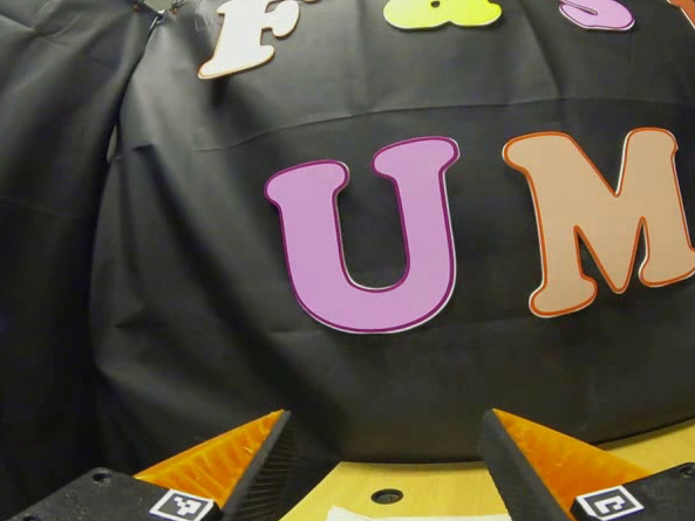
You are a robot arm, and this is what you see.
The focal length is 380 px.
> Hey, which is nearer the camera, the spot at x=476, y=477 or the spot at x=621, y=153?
The spot at x=621, y=153
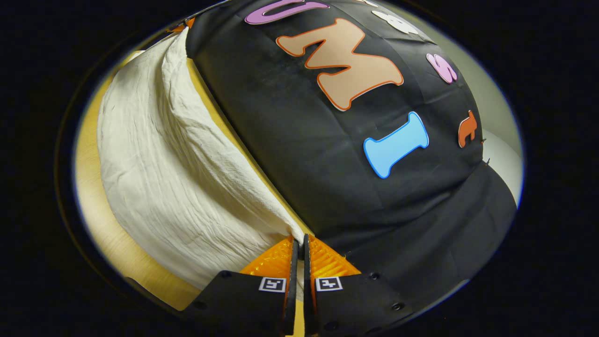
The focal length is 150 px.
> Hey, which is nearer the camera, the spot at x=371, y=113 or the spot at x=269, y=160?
The spot at x=371, y=113
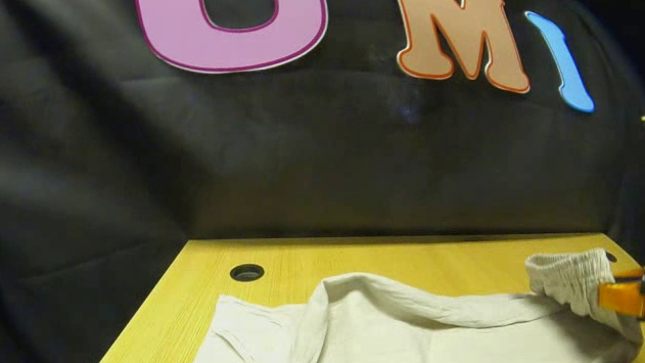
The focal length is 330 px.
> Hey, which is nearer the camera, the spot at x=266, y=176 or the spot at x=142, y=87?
The spot at x=142, y=87
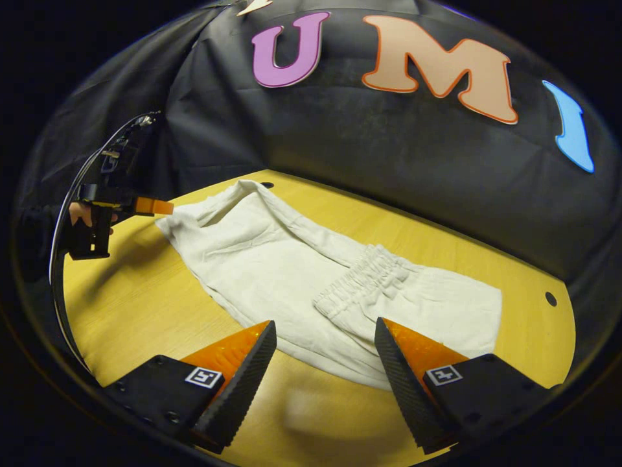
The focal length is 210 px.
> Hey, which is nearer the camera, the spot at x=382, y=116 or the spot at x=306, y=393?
The spot at x=306, y=393
